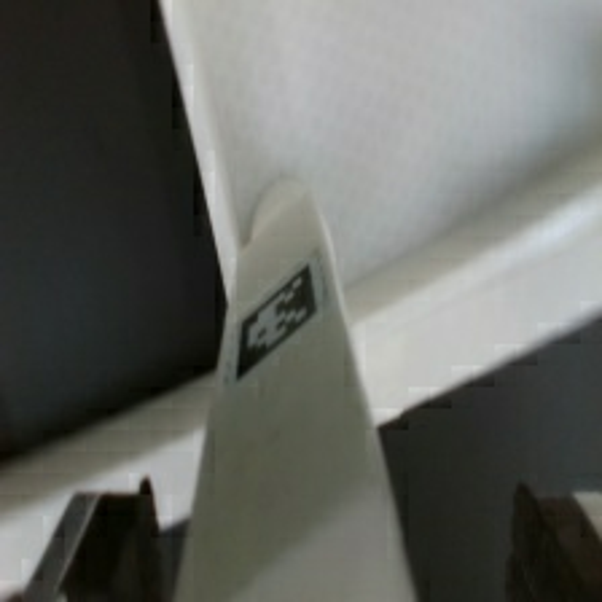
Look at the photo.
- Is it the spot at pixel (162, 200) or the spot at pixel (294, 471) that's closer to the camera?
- the spot at pixel (294, 471)
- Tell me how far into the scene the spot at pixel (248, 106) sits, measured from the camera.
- 17.5cm
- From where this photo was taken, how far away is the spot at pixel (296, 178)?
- 18.2cm
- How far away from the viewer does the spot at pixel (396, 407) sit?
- 17.8cm
